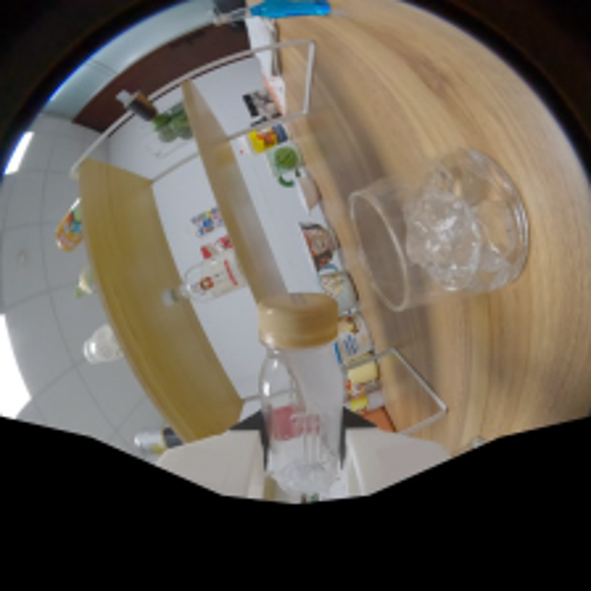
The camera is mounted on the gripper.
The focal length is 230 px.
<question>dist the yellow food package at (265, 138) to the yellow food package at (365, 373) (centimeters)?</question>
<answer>74.2 cm.</answer>
